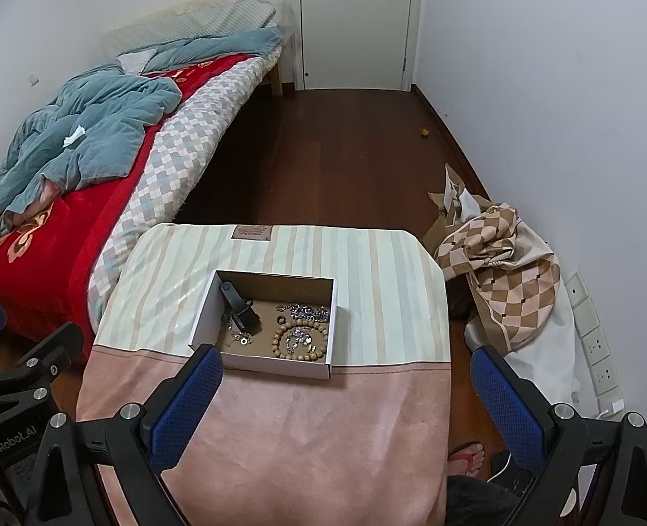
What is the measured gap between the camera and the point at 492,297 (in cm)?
71.5

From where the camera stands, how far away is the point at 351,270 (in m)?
0.487

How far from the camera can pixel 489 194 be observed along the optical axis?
3.731 ft

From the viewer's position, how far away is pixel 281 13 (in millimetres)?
1480

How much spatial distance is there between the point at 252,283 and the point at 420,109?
1994 millimetres

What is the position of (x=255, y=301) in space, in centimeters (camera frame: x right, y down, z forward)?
(-10.7, 6.0, 45.9)

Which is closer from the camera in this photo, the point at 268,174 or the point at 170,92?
the point at 170,92

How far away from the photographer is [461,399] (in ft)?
2.409

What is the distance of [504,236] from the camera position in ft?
2.358

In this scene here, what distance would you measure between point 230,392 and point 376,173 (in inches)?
48.82

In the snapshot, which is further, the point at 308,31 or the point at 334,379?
the point at 308,31

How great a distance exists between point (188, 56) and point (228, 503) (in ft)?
6.802

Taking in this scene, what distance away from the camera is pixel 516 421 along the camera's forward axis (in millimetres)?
69

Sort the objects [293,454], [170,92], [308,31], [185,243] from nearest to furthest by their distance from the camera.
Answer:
[293,454], [185,243], [170,92], [308,31]

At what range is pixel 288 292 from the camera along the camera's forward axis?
43.2cm

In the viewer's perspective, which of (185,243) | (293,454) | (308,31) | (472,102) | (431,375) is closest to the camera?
(293,454)

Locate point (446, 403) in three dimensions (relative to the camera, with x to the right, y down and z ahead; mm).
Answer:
(166, 194, 352)

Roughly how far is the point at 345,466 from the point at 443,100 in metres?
1.882

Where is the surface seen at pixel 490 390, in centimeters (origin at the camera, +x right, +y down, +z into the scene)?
(6.0, 4.7, 8.9)

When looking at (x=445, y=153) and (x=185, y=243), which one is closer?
(x=185, y=243)

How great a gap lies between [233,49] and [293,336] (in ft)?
5.578

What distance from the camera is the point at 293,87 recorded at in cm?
209.2

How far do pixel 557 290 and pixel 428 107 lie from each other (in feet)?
5.324
